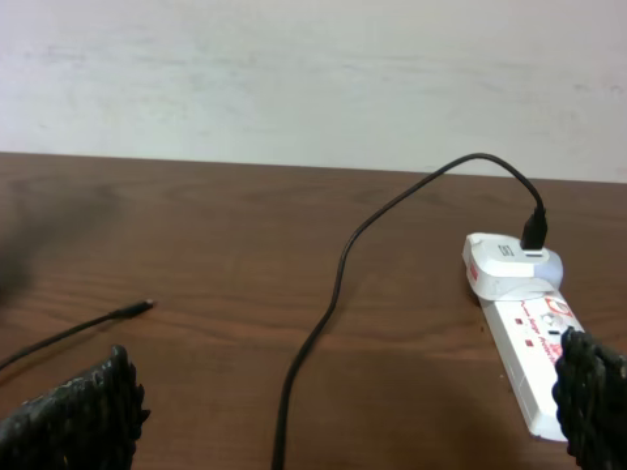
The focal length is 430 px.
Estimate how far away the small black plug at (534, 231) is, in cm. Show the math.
Real size ~ 3.4 cm
Edges: (530, 250), (540, 208)
Size in the image = sqrt((540 - 530)**2 + (250 - 208)**2) = 43 px
Distance = focal length * real size / size in the image = 430 * 3.4 / 43 = 34.0 cm
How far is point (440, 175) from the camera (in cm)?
61.0
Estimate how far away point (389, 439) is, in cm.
26.0
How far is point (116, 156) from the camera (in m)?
0.631
